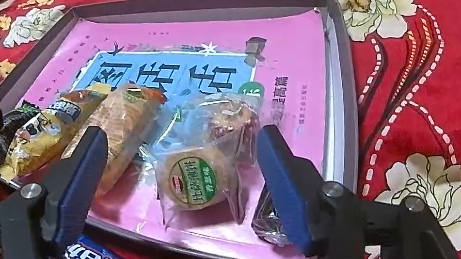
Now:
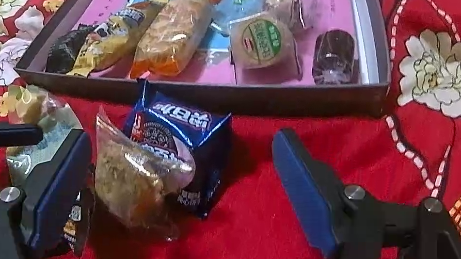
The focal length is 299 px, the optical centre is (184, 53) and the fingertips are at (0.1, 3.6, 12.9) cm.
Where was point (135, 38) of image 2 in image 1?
[69, 135]
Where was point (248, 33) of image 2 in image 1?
[178, 170]
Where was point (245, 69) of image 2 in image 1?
[174, 208]
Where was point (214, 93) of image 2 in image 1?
[131, 237]
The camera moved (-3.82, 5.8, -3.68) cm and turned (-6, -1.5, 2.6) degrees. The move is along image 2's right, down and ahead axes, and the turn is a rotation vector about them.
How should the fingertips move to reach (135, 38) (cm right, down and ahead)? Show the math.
Same point in image 1: (69, 135)
Lens distortion: too large to triangulate
Estimated depth ≈ 25.7 cm
Right of the camera = (x − centre x) × depth ÷ focal length = (135 − 184) × 25.7 ÷ 299 = -4.2 cm
Down from the camera = (y − centre y) × depth ÷ focal length = (38 − 53) × 25.7 ÷ 299 = -1.3 cm
From the fingertips = (right, down, depth) − fingertips = (-4.2, -1.3, 25.7) − (0.1, 3.6, 12.9) = (-4.3, -4.9, 12.8) cm
Between the fingers? no
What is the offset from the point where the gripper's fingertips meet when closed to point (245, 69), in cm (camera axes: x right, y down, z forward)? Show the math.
Same point in image 1: (174, 208)
Lens distortion: too large to triangulate
Estimated depth ≈ 19.5 cm
Right of the camera = (x − centre x) × depth ÷ focal length = (245 − 184) × 19.5 ÷ 299 = 4.0 cm
Down from the camera = (y − centre y) × depth ÷ focal length = (69 − 53) × 19.5 ÷ 299 = 1.0 cm
From the fingertips = (right, down, depth) − fingertips = (4.0, 1.0, 19.5) − (0.1, 3.6, 12.9) = (3.9, -2.6, 6.6) cm
Between the fingers? no
